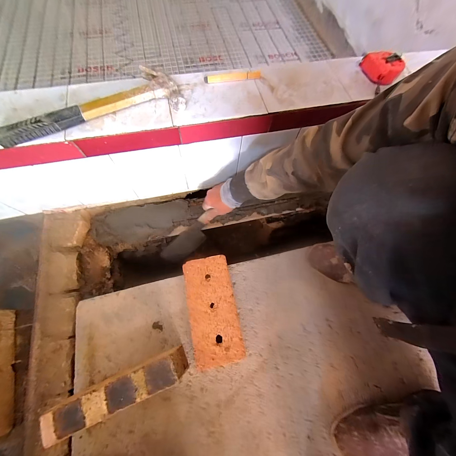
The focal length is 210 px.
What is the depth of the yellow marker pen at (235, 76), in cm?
45.9
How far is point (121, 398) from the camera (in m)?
0.38
